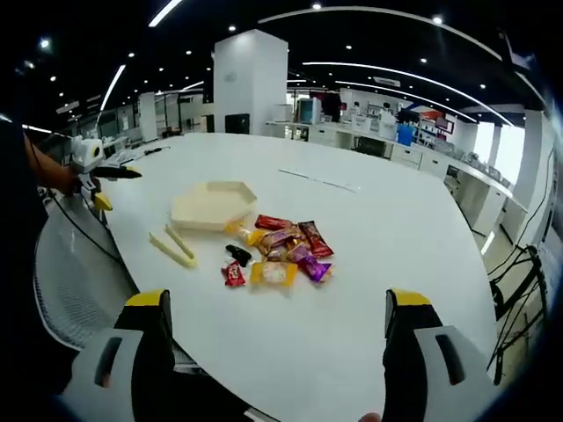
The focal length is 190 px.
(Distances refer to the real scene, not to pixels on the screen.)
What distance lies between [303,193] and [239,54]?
3328 millimetres

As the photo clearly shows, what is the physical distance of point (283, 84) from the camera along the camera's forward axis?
3082 mm

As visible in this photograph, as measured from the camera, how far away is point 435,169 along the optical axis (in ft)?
5.428

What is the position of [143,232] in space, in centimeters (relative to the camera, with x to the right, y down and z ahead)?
(-31.1, 4.8, 34.6)

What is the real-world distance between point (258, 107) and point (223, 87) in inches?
34.73

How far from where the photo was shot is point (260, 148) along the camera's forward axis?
1015 mm

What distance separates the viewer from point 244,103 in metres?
2.749

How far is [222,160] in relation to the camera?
79.7 cm

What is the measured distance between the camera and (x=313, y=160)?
0.821 metres

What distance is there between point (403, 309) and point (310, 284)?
0.668 ft

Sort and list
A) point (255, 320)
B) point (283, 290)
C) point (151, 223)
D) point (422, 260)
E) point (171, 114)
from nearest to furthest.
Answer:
1. point (255, 320)
2. point (283, 290)
3. point (422, 260)
4. point (151, 223)
5. point (171, 114)

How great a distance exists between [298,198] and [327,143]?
218.4cm

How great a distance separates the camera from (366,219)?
1.367 ft

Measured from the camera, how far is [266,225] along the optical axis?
14.75 inches

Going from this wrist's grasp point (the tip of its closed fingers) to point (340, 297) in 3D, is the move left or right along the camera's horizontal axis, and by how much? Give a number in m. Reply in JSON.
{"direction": "right", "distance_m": 0.079}

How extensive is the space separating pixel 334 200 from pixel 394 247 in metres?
0.218

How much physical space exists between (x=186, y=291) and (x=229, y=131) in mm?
3094

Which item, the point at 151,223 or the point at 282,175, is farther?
the point at 282,175

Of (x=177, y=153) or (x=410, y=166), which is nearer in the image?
(x=177, y=153)

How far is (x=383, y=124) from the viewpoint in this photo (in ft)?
6.475

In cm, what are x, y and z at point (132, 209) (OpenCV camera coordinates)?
(-43.3, -0.6, 42.6)

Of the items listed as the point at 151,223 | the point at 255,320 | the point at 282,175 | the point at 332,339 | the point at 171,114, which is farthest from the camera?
the point at 171,114

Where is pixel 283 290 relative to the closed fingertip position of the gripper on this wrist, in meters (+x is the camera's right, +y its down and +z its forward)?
(-0.004, 0.059, 0.126)

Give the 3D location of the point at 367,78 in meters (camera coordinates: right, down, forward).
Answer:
(3.077, -4.633, 4.688)

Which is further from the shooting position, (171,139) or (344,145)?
(344,145)

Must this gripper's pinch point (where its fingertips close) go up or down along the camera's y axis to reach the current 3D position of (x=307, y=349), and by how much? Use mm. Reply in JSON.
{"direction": "down", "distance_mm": 109}

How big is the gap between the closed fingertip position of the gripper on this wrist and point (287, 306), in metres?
0.127
